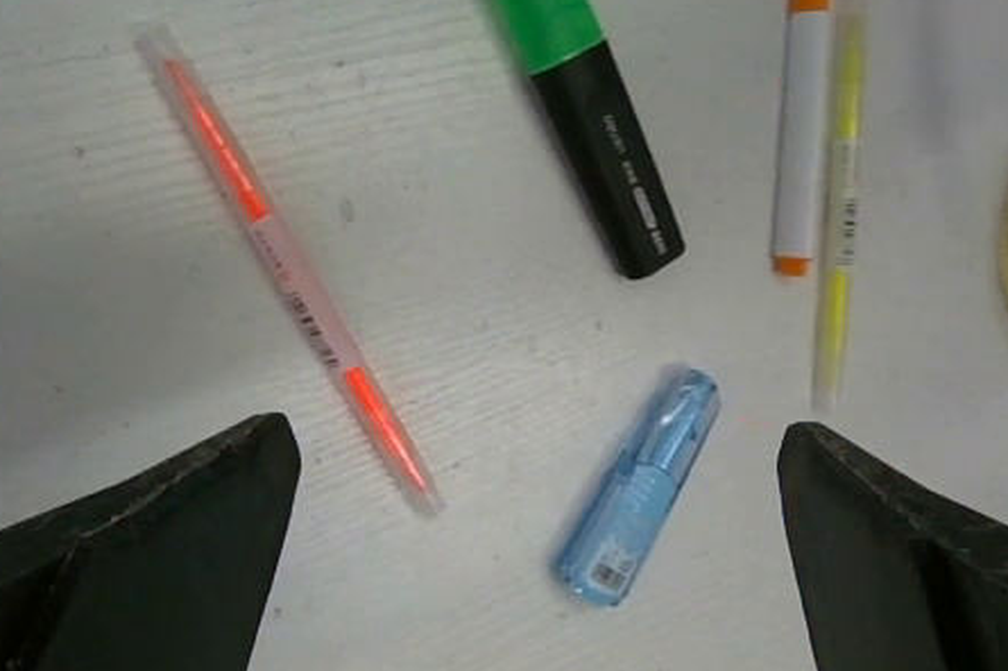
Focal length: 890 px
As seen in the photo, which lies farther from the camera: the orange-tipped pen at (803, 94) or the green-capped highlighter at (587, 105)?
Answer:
the orange-tipped pen
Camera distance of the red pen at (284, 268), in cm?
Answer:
24.5 cm
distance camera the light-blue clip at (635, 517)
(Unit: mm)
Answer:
296 mm
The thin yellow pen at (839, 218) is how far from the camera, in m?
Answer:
0.328 m
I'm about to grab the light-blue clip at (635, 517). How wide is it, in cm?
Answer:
2.5 cm
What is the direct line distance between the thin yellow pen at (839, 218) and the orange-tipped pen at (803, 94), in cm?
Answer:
4.7 cm
